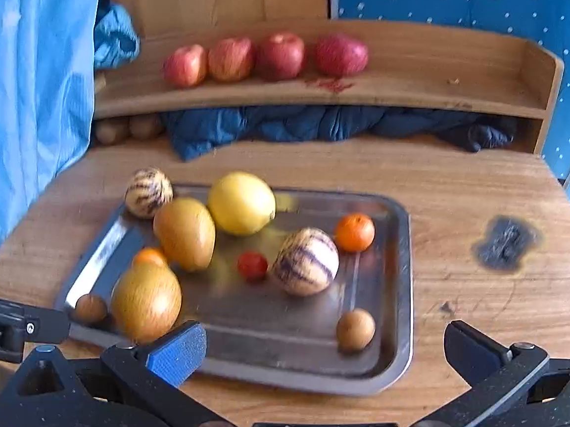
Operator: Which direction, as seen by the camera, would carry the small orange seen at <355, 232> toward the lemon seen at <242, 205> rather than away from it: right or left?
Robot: left
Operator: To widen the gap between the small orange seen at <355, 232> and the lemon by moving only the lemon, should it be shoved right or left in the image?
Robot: left
